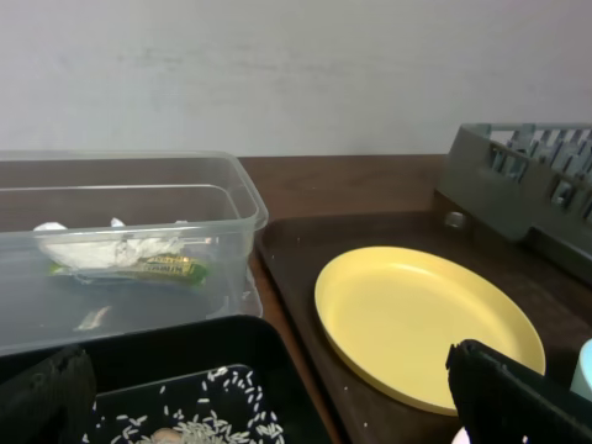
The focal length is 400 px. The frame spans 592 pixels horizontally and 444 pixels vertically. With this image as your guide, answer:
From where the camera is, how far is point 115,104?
51.5 cm

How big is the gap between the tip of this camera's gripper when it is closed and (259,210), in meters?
0.192

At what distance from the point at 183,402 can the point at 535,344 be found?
0.276 meters

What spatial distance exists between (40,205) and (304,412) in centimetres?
27.9

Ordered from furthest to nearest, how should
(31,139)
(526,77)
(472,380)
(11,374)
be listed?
1. (526,77)
2. (31,139)
3. (11,374)
4. (472,380)

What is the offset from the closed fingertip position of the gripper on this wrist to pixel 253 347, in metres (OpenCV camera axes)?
(-0.023, 0.054, 0.186)

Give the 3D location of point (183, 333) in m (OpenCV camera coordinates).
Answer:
(-0.075, 0.074, 0.262)

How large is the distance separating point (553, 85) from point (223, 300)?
0.780 metres

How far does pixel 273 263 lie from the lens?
39.7cm

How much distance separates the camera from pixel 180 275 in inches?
11.35

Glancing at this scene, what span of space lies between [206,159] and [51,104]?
0.281 metres

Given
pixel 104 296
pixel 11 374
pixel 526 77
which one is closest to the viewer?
pixel 11 374

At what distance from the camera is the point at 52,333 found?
272mm

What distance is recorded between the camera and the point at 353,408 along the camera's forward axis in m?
0.275

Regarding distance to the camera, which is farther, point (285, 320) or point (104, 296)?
point (285, 320)

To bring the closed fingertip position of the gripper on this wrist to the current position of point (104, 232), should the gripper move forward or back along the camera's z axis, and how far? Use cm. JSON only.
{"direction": "forward", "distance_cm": 14.4}

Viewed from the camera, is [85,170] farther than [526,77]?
No

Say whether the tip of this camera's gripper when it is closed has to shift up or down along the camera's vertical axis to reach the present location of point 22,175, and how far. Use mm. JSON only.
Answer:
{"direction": "up", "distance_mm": 73}

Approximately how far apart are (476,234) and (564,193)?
0.101 m

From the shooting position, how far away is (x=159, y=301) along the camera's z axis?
0.296 meters

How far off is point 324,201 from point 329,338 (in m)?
0.251

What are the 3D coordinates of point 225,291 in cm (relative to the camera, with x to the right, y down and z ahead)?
(-5.8, 5.6, 32.0)

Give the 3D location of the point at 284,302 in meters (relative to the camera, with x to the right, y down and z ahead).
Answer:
(-0.011, 0.071, 0.355)

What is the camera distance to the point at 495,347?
1.125 feet

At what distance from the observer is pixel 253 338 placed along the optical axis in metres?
0.280

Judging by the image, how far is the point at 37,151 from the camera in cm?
50.8
